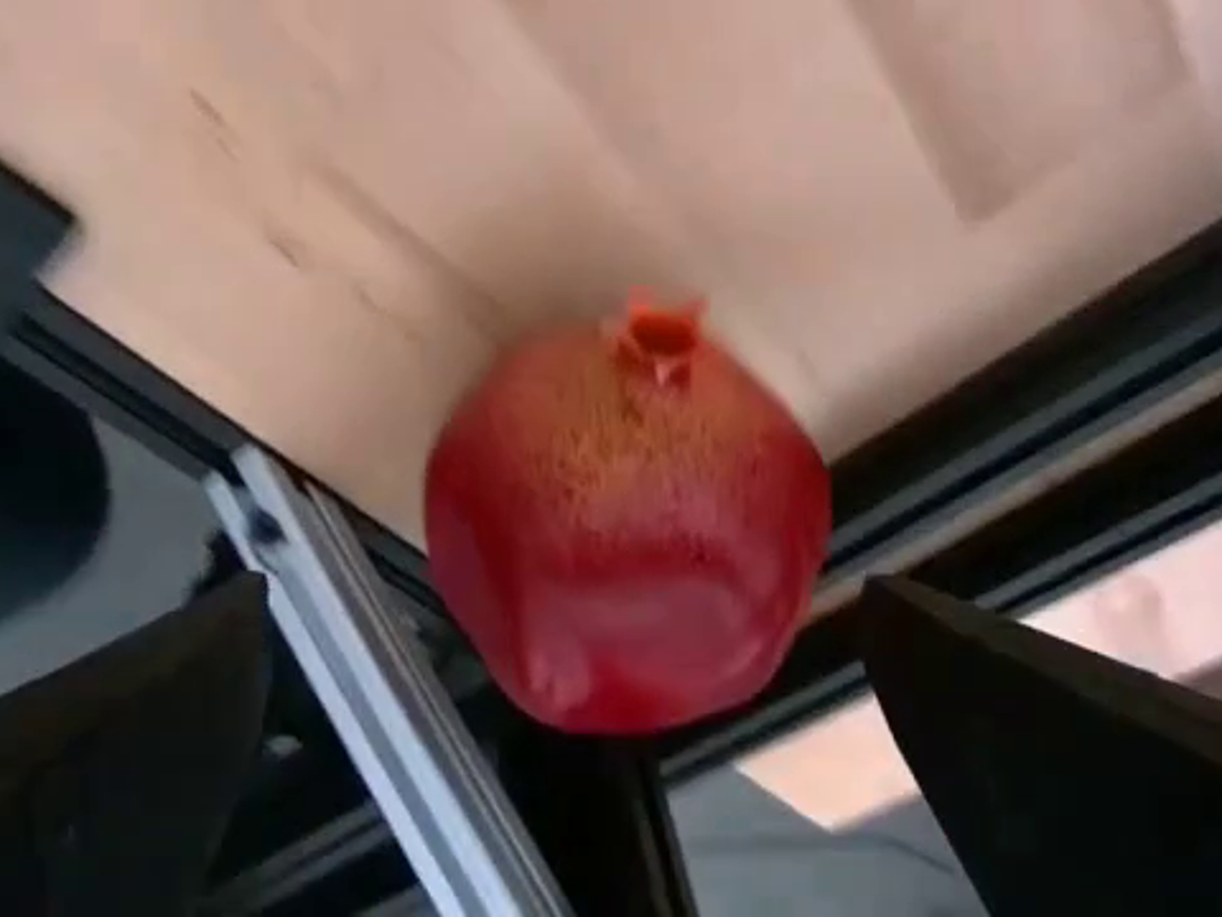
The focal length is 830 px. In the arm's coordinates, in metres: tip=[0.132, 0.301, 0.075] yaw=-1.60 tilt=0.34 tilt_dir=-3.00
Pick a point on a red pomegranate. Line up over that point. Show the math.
Red pomegranate: at (632, 520)
Spot straight below the gripper: (529, 300)
Gap right in the picture ≈ 0.015 m
Gap up in the picture ≈ -0.018 m
Picture right, in the arm's axes = (cos(yaw), sin(yaw)) = (cos(-1.60), sin(-1.60)) = (-0.029, -1.000)
Picture up, in the arm's axes = (-sin(yaw), cos(yaw)) = (1.000, -0.029)
Move = gap right × picture right + gap up × picture up = 0.015 × (-0.029, -1.000) + (-0.018) × (1.000, -0.029) = (-0.018, -0.014) m
New position = tip + move = (0.132, 0.301) + (-0.018, -0.014) = (0.114, 0.287) m
Length of the move = √((-0.018)² + (-0.014)²) = 0.023 m
Lined up before the move (within 0.02 m)? 0.023 ≥ 0.02, so no
